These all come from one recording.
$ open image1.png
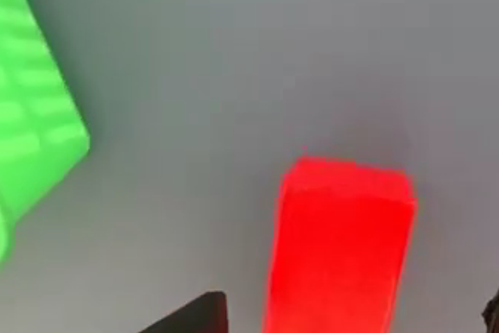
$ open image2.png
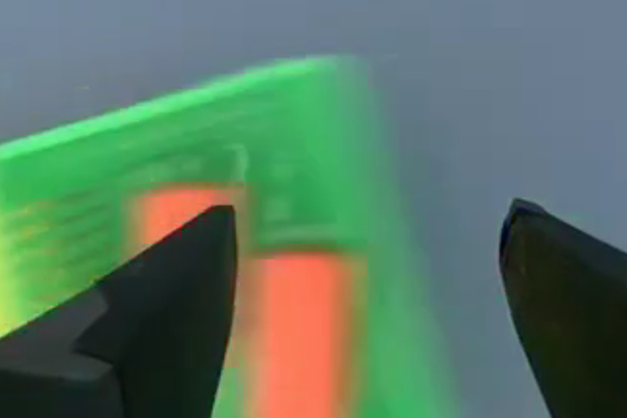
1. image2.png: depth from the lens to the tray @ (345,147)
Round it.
23 cm.
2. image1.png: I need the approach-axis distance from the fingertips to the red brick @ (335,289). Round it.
1 cm.
